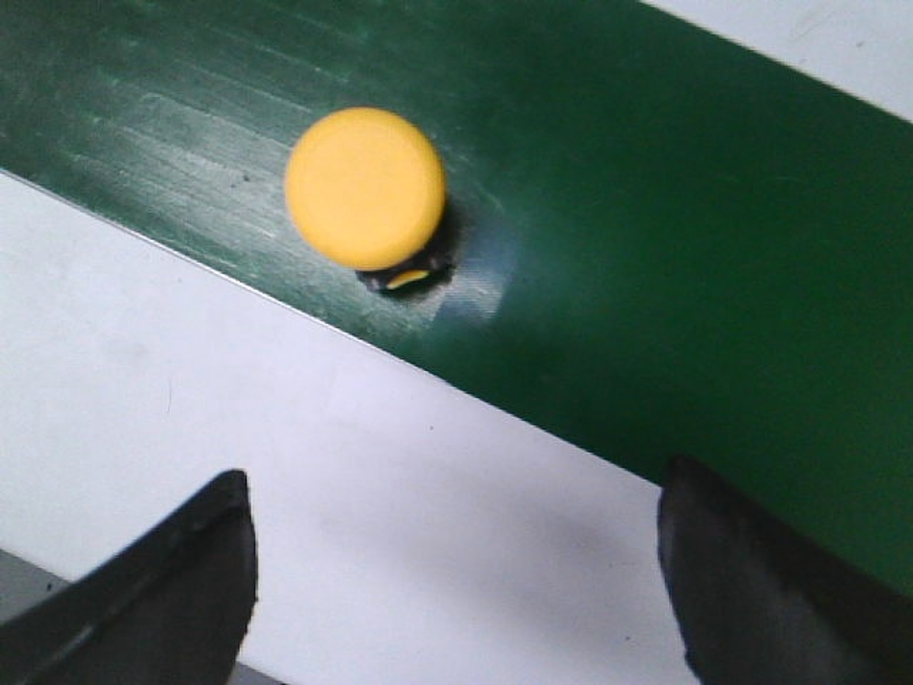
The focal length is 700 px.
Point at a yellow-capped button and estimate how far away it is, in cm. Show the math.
Position in the image: (365, 193)
Endpoints: (300, 141), (431, 235)
Span in the image = sqrt((431 - 300)^2 + (235 - 141)^2) = 161 px
Actual span: about 4.0 cm
Depth = focal length * actual span / span in the image = 700 * 4.0 / 161 = 17.4 cm
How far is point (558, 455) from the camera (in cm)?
30.4
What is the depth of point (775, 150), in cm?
23.8
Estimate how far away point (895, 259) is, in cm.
23.7
